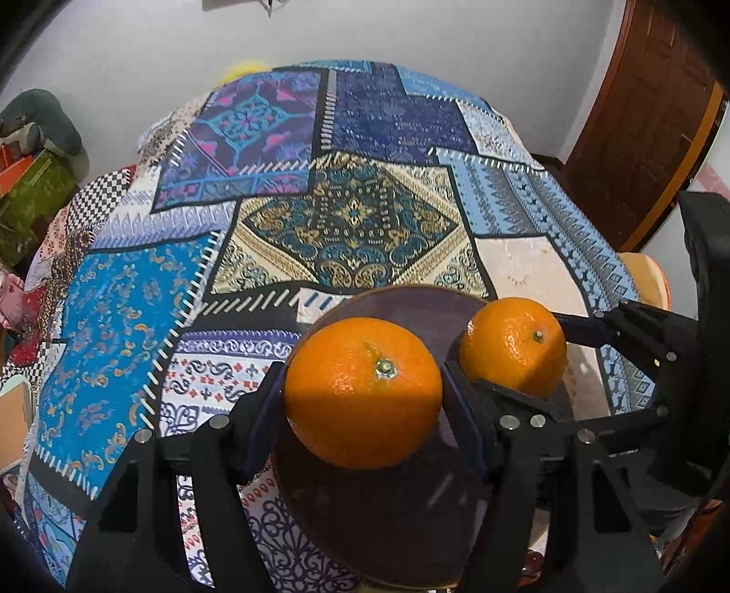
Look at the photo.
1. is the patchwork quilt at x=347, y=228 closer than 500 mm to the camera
Yes.
